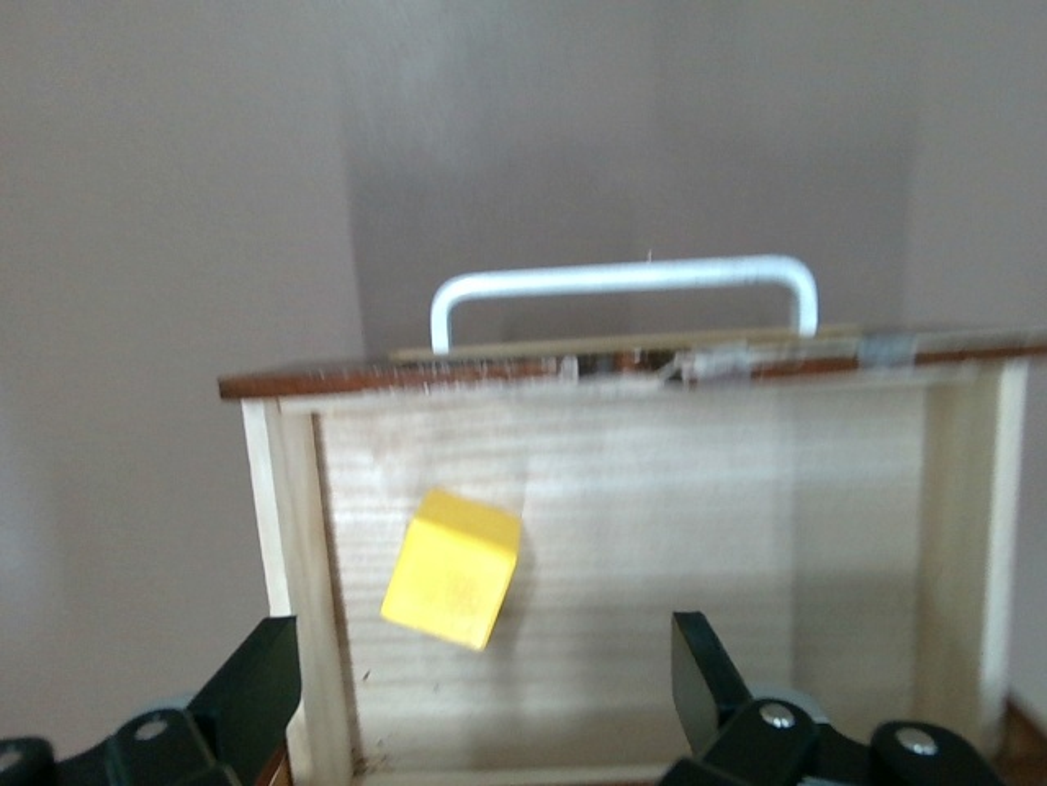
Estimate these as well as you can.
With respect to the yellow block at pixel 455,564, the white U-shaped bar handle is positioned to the right in the frame.
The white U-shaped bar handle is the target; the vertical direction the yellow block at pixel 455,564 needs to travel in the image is up.
